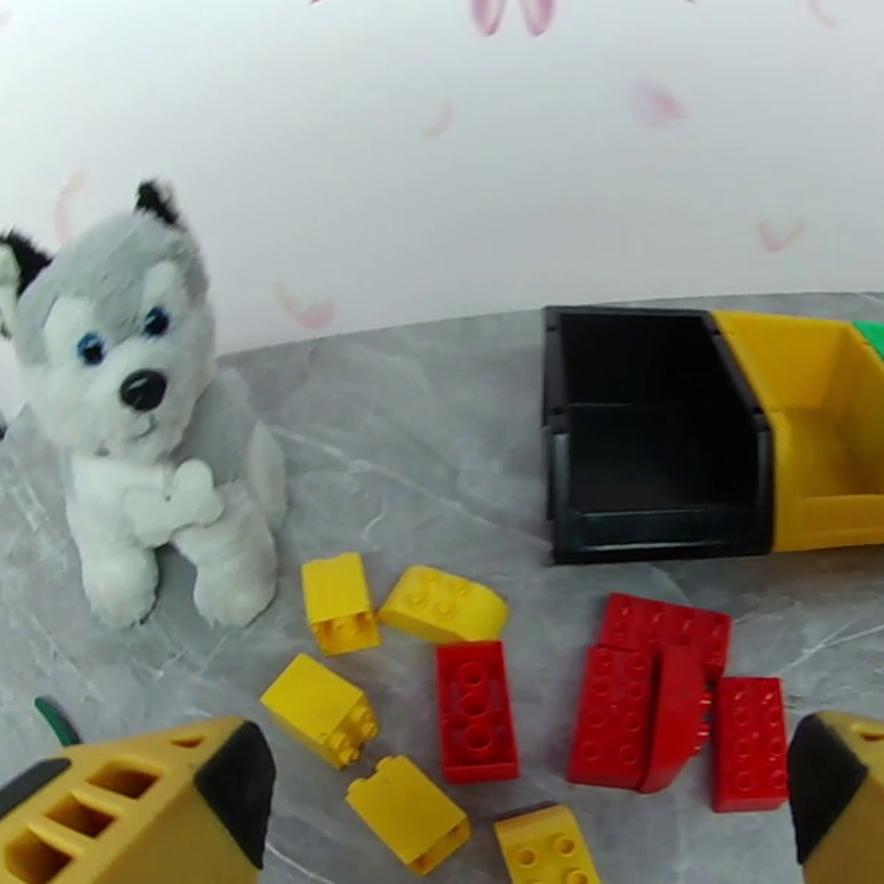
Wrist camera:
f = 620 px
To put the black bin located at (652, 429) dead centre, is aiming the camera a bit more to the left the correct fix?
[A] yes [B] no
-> B
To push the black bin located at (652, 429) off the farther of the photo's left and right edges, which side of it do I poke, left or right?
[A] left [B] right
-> B
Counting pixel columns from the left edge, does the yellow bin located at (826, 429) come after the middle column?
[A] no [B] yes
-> B
